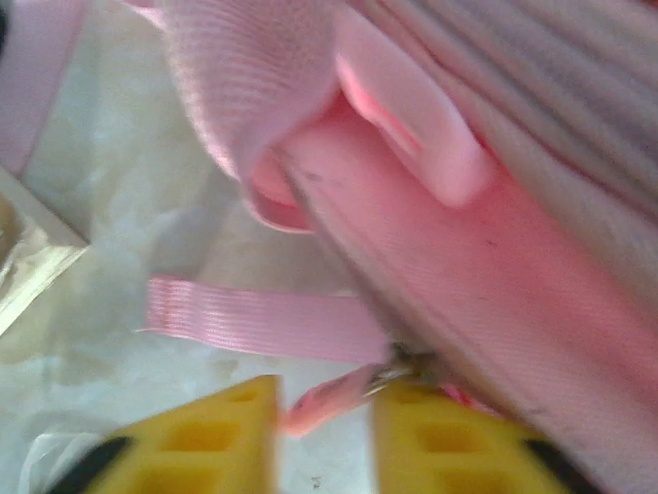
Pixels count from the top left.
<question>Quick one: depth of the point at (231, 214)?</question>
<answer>I'd estimate 189 millimeters.</answer>
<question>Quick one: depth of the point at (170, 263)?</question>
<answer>I'd estimate 187 millimeters.</answer>
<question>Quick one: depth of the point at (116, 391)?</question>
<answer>I'd estimate 180 millimeters.</answer>
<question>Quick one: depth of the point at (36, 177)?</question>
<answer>I'd estimate 186 millimeters.</answer>
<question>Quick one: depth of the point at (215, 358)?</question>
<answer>I'd estimate 184 millimeters.</answer>
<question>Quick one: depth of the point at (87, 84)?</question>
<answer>I'd estimate 192 millimeters.</answer>
